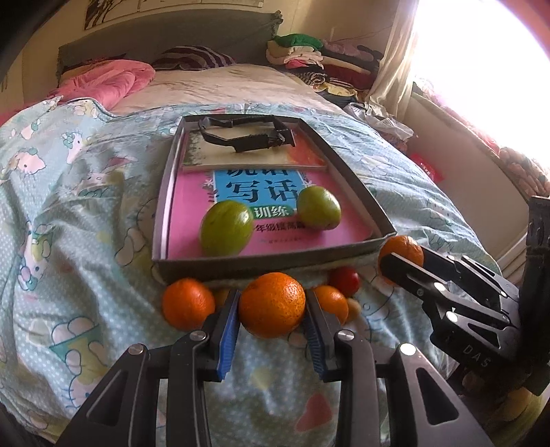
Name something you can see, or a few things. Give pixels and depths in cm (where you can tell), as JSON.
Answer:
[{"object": "pale blue cartoon-print quilt", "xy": [86, 213]}, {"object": "red fruit", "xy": [345, 280], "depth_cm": 18.1}, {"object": "blue bedspread", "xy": [86, 241]}, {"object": "orange", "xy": [272, 304], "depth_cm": 9.7}, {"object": "shallow grey tray", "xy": [347, 172], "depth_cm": 26.5}, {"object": "gray tray", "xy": [268, 266], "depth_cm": 16.7}]

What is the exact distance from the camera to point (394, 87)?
3.922ft

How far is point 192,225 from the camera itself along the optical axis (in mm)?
196

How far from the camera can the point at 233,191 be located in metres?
0.235

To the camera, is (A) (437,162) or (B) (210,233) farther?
(A) (437,162)

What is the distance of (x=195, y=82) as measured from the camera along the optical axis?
672 mm

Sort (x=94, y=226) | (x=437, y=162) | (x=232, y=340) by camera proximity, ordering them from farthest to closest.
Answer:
(x=437, y=162), (x=94, y=226), (x=232, y=340)

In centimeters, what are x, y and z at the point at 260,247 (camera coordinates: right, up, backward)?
(-1.1, -0.6, -19.3)

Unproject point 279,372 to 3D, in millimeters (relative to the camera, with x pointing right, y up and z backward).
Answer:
(5, -97, -133)

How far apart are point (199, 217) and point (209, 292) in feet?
0.289

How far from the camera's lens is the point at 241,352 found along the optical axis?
136 mm

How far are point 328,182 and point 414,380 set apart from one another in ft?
0.878

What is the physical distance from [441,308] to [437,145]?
177.0 centimetres

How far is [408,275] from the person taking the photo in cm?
11.7

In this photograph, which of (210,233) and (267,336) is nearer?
(267,336)

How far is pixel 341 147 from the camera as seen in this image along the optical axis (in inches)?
14.92

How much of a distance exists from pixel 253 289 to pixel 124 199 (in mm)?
196

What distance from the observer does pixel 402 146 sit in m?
1.199
